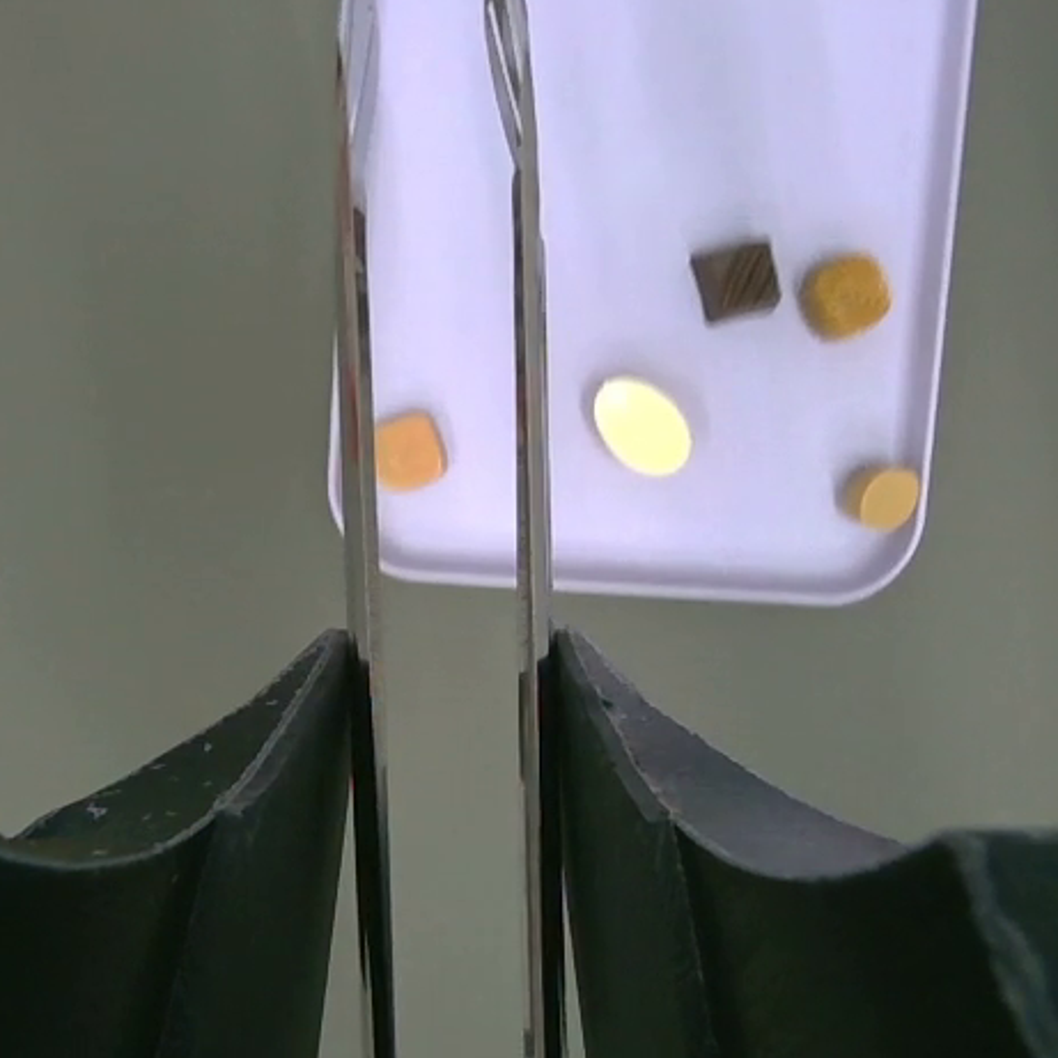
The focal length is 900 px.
From what you can see, is the dark brown chocolate seen at (737, 283) too wide to fit between fingers opened to 10 millimeters?
=> yes
Considering the location of the dark brown chocolate seen at (737, 283), what displacement along the camera's left/right, up/down and forward/back would the tray seen at (721, 102) need to reach it?
=> right: 4 millimeters, then down: 69 millimeters, then back: 6 millimeters
